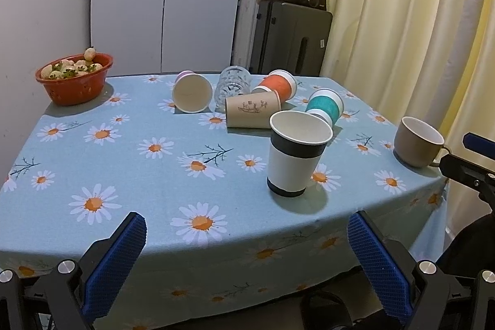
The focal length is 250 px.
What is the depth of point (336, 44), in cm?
132.2
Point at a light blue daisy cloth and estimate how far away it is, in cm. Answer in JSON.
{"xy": [227, 244], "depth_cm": 25.1}
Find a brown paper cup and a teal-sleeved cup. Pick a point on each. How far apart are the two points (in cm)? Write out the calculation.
Brown paper cup: pixel (252, 111), depth ≈ 41.2 cm
Teal-sleeved cup: pixel (325, 104), depth ≈ 43.8 cm
Difference in the image plane ≈ 13.3 cm
Depth difference = 43.8 - 41.2 = 2.6 cm
Distance = √(difference in the image plane² + depth difference²) = √(13.3² + 2.6²) = 13.6 cm
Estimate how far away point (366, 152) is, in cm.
43.5
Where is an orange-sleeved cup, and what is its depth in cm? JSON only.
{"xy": [280, 81], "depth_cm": 50.5}
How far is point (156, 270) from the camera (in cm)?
23.6
